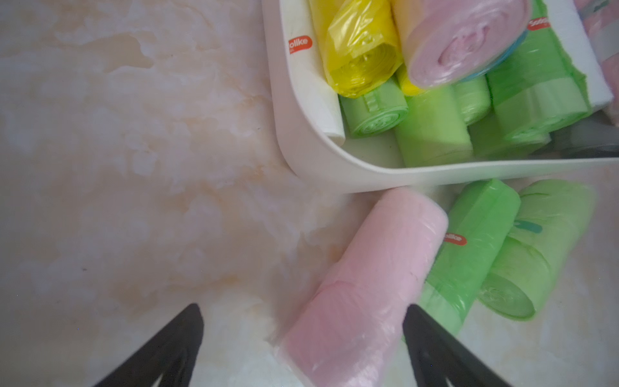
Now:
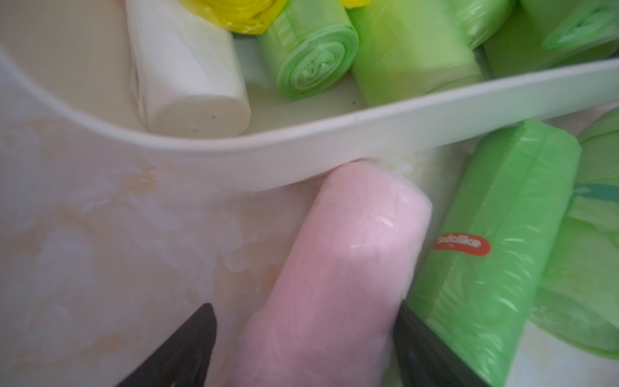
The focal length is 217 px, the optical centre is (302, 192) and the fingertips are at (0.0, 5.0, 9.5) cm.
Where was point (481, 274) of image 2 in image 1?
[459, 254]
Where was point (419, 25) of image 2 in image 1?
[443, 116]
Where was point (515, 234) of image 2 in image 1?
[480, 237]
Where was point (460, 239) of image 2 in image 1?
[449, 236]
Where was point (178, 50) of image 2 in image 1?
[320, 103]
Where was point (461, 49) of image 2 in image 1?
[464, 134]
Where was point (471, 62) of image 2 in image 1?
[468, 142]
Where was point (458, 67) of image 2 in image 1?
[462, 144]
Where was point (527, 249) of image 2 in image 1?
[485, 246]
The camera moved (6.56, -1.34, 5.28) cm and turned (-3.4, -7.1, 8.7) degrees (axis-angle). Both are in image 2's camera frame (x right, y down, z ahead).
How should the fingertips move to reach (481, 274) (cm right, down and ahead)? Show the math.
Same point in image 1: (459, 254)
Lens distortion: small, but non-square pixels can throw off triangulation
Depth ~ 9.0 cm
Right of the camera ~ 7.4 cm
Down from the camera ~ 3.2 cm
From the fingertips = (right, down, depth) - fingertips = (7.4, 3.2, 9.0) - (0.0, 5.0, 9.5) = (7.4, -1.8, -0.5) cm
Is that point where the fingertips would close? no
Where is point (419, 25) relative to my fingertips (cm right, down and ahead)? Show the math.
Same point in image 1: (443, 116)
Lens distortion: small
With the camera's turn undone = (443, 116) rotated by (3.4, 7.1, -8.7) degrees = (473, 68)
Parallax in x = 473 - 419 = 54 px
Pixels from centre = 473 - 302 = 171 px
Depth = (focal length * move right - pixels from centre * move ahead) / parallax = (217 * 6.56 - 171 * 5.28) / 54 = (1423.52 - 902.88) / 54 = 520.64 / 54 = 9.6 cm
Right of the camera ~ 5.2 cm
Down from the camera ~ -6.9 cm
From the fingertips = (right, down, depth) - fingertips = (5.2, -6.9, 9.6) - (0.0, 5.0, 9.5) = (5.2, -11.9, 0.1) cm
Is that point where the fingertips would close? no
